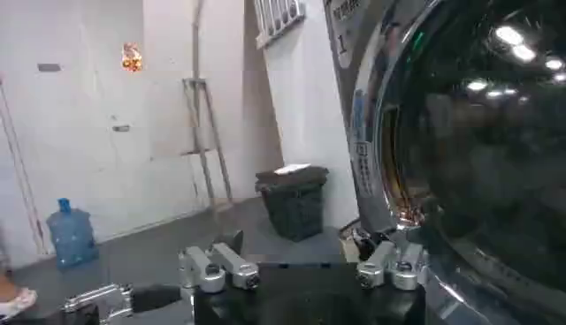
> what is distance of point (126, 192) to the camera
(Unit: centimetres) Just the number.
280.9
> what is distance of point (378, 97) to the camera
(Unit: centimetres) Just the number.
42.0
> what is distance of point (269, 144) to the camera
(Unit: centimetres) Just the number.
345.3
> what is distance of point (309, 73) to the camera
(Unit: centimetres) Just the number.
171.4
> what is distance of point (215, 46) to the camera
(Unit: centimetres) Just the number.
146.3
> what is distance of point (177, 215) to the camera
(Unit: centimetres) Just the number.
305.0
